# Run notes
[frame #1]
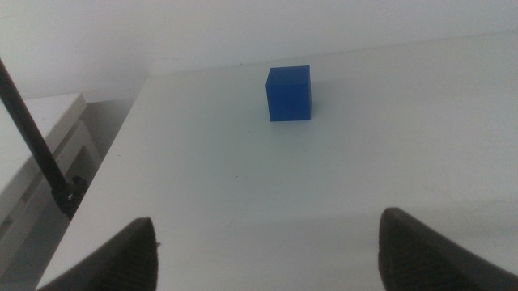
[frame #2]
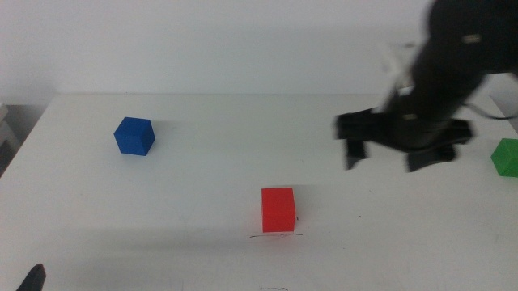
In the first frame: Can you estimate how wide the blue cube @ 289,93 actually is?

The width of the blue cube @ 289,93 is 0.049m.

